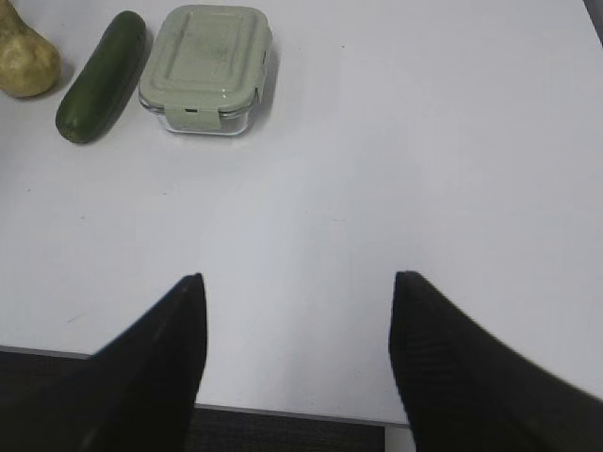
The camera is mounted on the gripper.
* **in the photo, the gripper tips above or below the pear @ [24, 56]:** below
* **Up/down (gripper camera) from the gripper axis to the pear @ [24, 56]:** up
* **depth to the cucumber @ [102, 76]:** 42.4cm
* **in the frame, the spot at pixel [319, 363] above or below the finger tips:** below
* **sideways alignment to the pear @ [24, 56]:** left 24.7cm
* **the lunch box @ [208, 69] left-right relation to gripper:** left
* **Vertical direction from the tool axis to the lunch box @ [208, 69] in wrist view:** up
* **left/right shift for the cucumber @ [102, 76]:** left 17.3cm
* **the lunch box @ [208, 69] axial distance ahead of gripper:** 31.1cm
